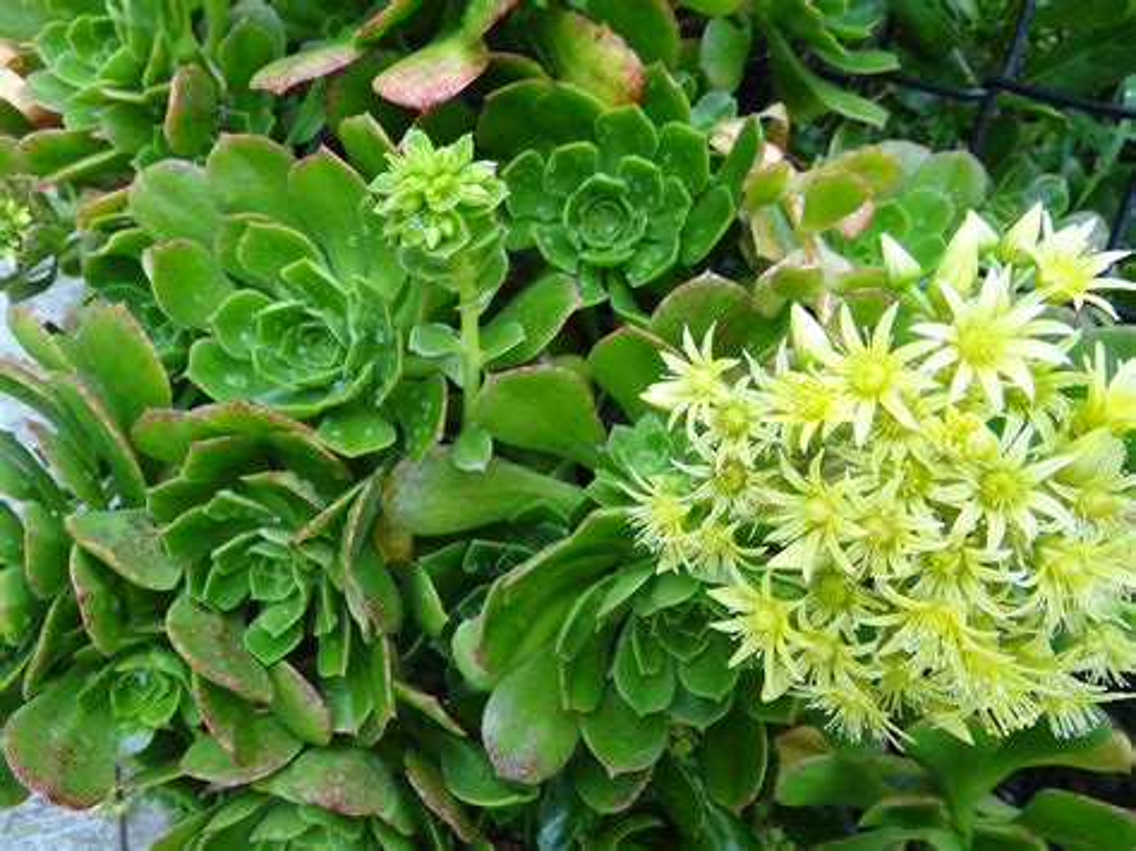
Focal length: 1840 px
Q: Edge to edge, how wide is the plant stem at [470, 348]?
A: 0.6 cm
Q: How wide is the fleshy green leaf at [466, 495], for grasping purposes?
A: 2.9 cm
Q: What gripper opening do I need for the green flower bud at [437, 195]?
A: 4.3 cm
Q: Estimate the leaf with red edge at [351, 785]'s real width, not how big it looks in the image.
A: 2.4 cm
